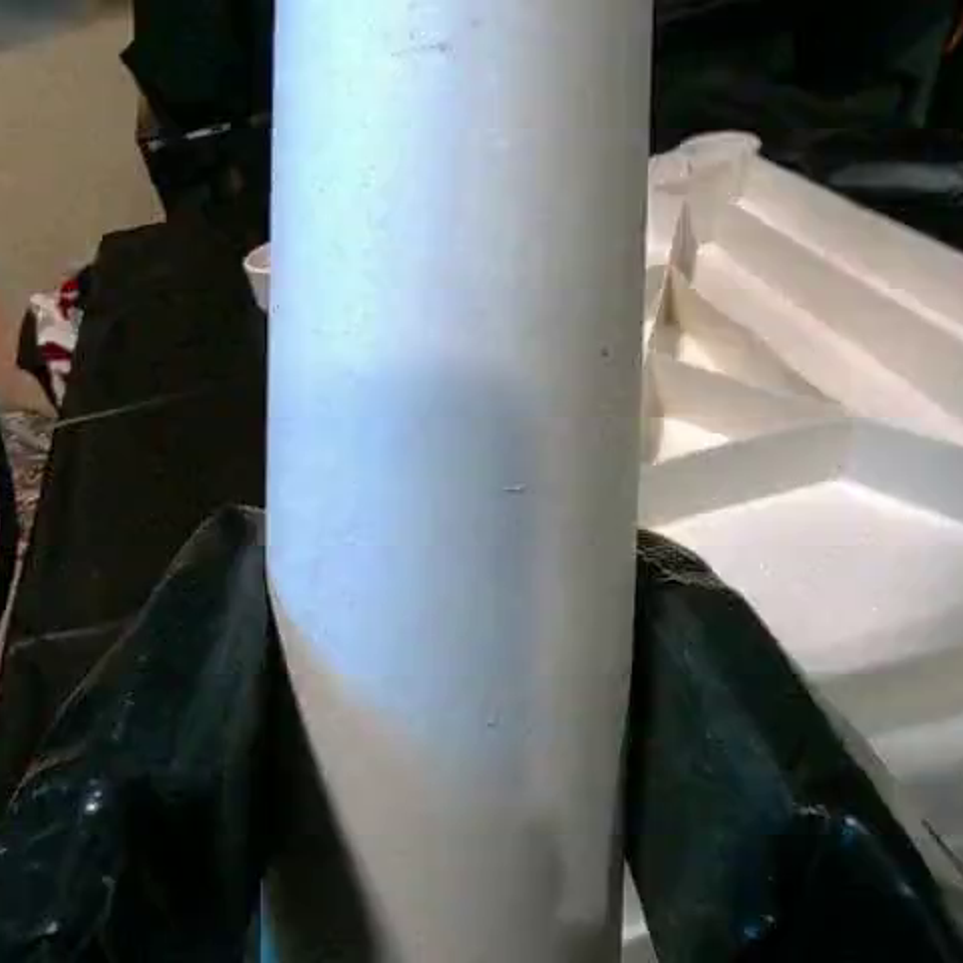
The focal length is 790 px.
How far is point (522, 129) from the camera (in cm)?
7.1
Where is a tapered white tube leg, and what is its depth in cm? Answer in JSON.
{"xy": [462, 141], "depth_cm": 7.1}
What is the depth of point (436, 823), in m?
0.07
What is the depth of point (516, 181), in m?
0.07
